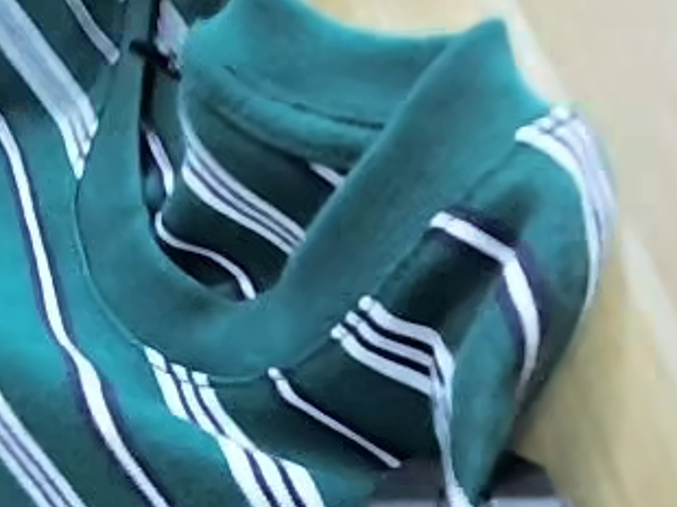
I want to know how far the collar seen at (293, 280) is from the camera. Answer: 11.0 cm or so.
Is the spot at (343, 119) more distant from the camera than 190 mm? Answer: no
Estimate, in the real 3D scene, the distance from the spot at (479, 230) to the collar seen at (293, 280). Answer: About 3.4 cm.
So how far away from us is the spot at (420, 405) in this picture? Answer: Its depth is about 9.2 cm.
